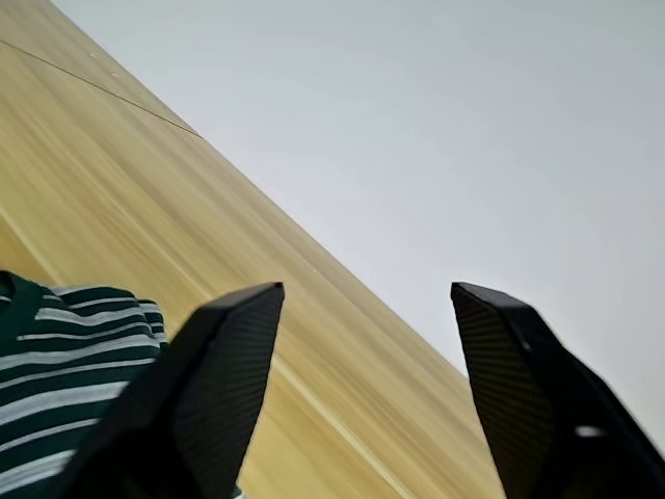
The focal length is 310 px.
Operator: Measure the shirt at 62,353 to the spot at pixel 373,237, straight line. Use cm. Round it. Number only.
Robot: 51
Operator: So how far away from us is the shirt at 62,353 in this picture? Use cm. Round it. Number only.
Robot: 19
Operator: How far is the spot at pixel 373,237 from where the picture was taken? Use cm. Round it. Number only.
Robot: 62
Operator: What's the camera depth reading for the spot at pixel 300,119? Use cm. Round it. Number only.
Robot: 61
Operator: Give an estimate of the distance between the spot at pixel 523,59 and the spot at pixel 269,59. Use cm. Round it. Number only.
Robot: 44
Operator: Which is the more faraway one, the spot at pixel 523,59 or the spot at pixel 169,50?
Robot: spot at pixel 169,50
